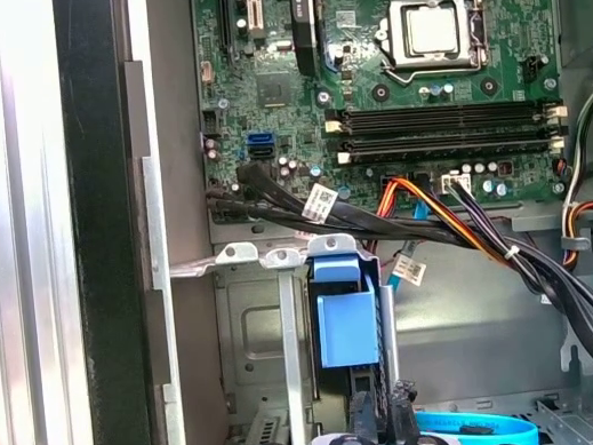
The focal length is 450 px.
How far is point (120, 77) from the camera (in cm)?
14.6
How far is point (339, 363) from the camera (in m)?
0.167
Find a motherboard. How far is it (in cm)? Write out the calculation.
Pixel: (354, 71)
Edges: (200, 82), (558, 82)
Span in pixels = 558 - 200 = 358 px
Real span ~ 24.7 cm
Distance = focal length * real span / span in pixels = 450 * 24.7 / 358 = 31.0 cm
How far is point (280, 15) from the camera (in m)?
0.303
